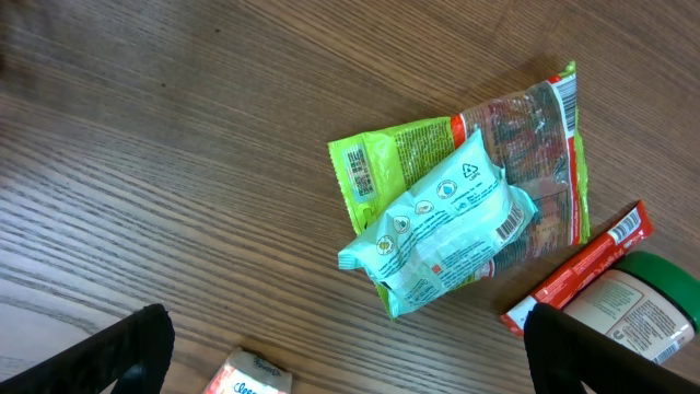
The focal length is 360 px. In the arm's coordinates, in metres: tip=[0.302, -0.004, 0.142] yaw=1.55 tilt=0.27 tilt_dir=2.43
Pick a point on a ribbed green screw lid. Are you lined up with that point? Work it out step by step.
Ribbed green screw lid: at (650, 267)
Where the gripper would land: (311, 190)
Gap right in the picture ≈ 0.260 m
Gap up in the picture ≈ -0.063 m
Picture right, in the arm's axes = (cos(yaw), sin(yaw)) = (cos(1.55), sin(1.55)) = (0.021, 1.000)
Picture up, in the arm's axes = (-sin(yaw), cos(yaw)) = (-1.000, 0.021)
Move = gap right · picture right + gap up · picture up = 0.260 · (0.021, 1.000) + (-0.063) · (-1.000, 0.021) = (0.068, 0.259) m
New position = tip + move = (0.302, -0.004) + (0.068, 0.259) = (0.370, 0.255) m
Distance to move = √(0.068² + 0.259²) = 0.268 m
Lined up (within 0.02 m)? 0.268 ≥ 0.02, so no
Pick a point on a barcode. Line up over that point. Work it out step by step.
Barcode: at (628, 224)
Where the gripper would land: (311, 190)
Gap right in the picture ≈ 0.262 m
Gap up in the picture ≈ -0.036 m
Picture right, in the arm's axes = (cos(yaw), sin(yaw)) = (cos(1.55), sin(1.55)) = (0.021, 1.000)
Picture up, in the arm's axes = (-sin(yaw), cos(yaw)) = (-1.000, 0.021)
Move = gap right · picture right + gap up · picture up = 0.262 · (0.021, 1.000) + (-0.036) · (-1.000, 0.021) = (0.042, 0.261) m
New position = tip + move = (0.302, -0.004) + (0.042, 0.261) = (0.344, 0.257) m
Distance to move = √(0.042² + 0.261²) = 0.264 m
Lined up before moving (within 0.02 m)? 0.264 ≥ 0.02, so no
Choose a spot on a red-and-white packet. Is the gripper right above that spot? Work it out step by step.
Red-and-white packet: at (584, 267)
Where the gripper would land: (311, 190)
Gap right in the picture ≈ 0.222 m
Gap up in the picture ≈ -0.069 m
Picture right, in the arm's axes = (cos(yaw), sin(yaw)) = (cos(1.55), sin(1.55)) = (0.021, 1.000)
Picture up, in the arm's axes = (-sin(yaw), cos(yaw)) = (-1.000, 0.021)
Move = gap right · picture right + gap up · picture up = 0.222 · (0.021, 1.000) + (-0.069) · (-1.000, 0.021) = (0.074, 0.221) m
New position = tip + move = (0.302, -0.004) + (0.074, 0.221) = (0.376, 0.217) m
Distance to move = √(0.074² + 0.221²) = 0.233 m
Lined up (within 0.02 m)? 0.233 ≥ 0.02, so no
